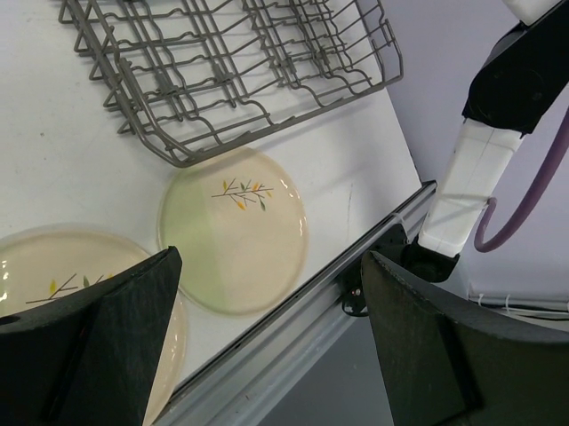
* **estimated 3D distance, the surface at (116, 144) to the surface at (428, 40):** 23.5 inches
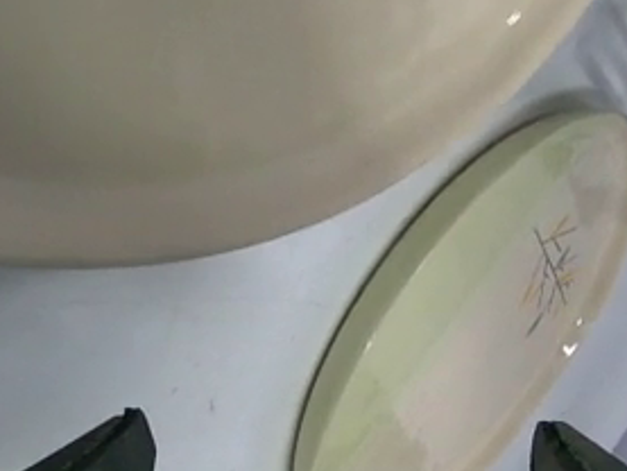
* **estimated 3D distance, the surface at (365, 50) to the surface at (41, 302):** 3.3 inches
